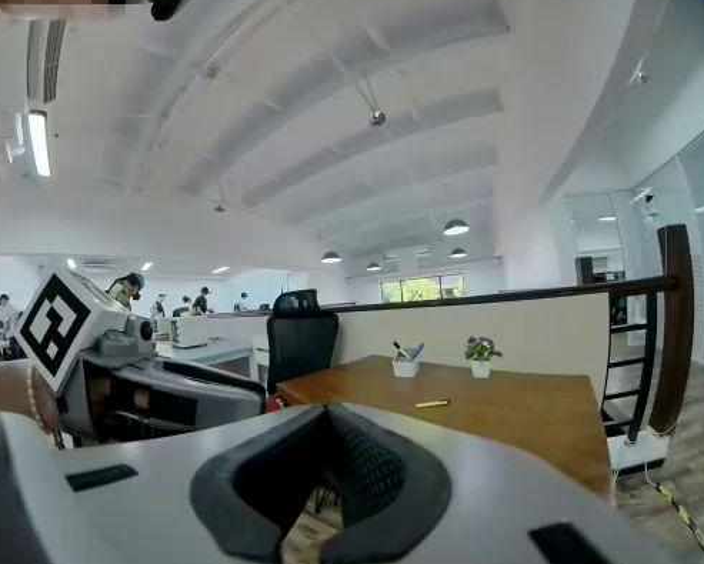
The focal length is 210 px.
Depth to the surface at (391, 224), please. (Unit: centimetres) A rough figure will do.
Around 599 cm
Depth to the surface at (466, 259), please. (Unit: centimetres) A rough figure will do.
Around 594 cm
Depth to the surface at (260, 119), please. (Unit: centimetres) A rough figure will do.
Around 253 cm
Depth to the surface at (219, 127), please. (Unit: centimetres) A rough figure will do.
Around 240 cm
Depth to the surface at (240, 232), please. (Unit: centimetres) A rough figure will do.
Around 473 cm
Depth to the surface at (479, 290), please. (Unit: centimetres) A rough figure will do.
Around 572 cm
